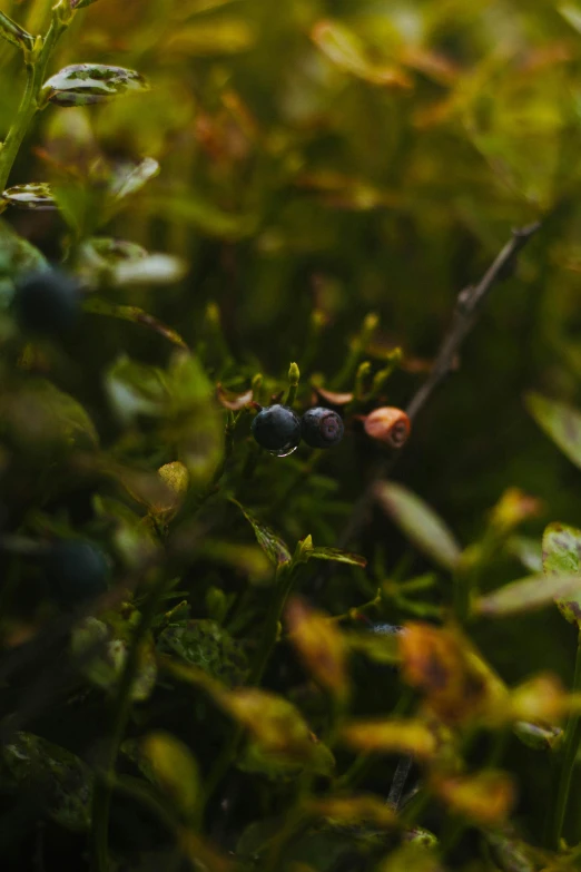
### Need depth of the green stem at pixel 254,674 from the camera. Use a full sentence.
Relative to the camera, the green stem at pixel 254,674 sits at a depth of 17.9 centimetres.

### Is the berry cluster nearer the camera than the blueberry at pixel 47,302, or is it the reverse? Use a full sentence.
Between the berry cluster and the blueberry at pixel 47,302, the one more in the foreground is the blueberry.

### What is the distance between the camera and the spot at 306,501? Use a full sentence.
Seen from the camera, the spot at 306,501 lies at a depth of 22.0 centimetres.

